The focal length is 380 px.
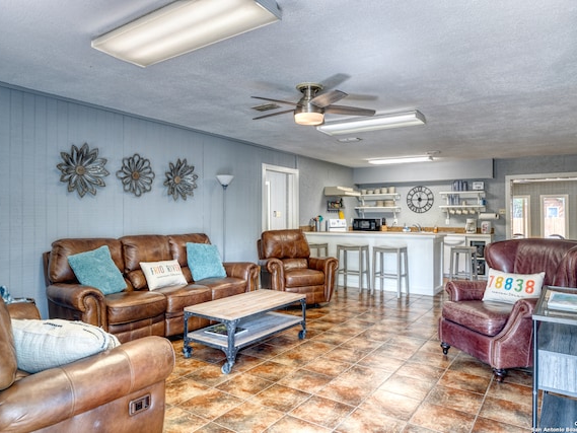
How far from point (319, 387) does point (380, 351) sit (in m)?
0.97

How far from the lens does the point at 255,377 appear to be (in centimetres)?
293

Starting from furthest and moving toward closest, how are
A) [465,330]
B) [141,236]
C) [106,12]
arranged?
[141,236] → [465,330] → [106,12]

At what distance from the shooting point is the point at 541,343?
194 centimetres

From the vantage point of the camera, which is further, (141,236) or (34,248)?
(141,236)

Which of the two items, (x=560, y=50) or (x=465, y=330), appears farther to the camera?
(x=465, y=330)

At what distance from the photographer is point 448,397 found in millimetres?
2586

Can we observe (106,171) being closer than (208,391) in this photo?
No

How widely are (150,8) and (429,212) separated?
7866 mm

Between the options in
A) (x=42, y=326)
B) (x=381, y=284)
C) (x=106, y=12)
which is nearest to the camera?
(x=42, y=326)

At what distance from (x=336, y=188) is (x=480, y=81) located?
16.2 feet

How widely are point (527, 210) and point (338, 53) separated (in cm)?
1020

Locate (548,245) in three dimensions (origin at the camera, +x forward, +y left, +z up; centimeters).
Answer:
(323, -222, -25)

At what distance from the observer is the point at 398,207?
9.13 metres

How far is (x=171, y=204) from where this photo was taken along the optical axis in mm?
4992

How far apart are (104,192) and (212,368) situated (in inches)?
92.6

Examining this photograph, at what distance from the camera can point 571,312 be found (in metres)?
1.92

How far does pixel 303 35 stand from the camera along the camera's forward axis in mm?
2440

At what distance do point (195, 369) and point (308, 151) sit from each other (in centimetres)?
466

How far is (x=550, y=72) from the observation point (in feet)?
9.92

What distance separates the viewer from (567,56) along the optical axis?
8.90ft

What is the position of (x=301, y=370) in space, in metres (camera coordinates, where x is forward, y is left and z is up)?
(3.06, -0.11, -1.24)

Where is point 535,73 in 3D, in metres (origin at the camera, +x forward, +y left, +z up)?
(3.05, -2.00, 1.16)
